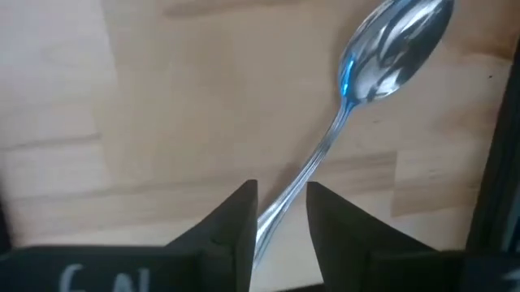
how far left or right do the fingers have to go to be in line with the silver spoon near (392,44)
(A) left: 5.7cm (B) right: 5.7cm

B

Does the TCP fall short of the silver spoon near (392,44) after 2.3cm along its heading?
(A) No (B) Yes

B

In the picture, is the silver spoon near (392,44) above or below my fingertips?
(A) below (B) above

B

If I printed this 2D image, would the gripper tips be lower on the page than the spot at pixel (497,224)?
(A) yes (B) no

B

